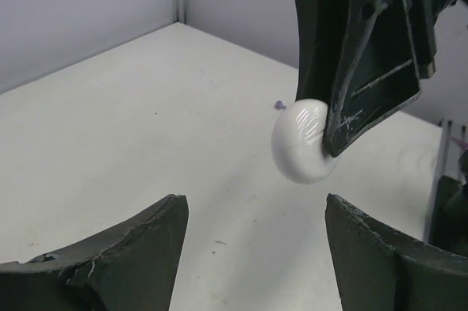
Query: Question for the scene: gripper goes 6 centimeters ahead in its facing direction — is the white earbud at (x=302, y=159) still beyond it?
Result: nope
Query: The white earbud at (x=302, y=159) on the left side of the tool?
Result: nope
